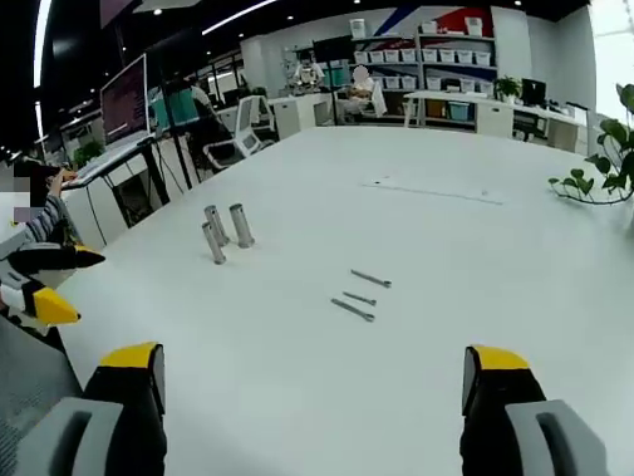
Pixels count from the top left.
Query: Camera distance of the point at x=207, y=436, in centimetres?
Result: About 16.0 centimetres from the camera.
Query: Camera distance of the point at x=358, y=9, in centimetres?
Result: About 395.4 centimetres from the camera.
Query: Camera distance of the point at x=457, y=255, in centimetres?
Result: About 31.0 centimetres from the camera.
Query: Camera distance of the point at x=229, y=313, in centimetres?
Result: About 28.1 centimetres from the camera.
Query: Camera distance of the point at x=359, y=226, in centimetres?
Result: About 39.9 centimetres from the camera.
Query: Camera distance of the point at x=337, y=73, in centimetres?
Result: About 359.4 centimetres from the camera.
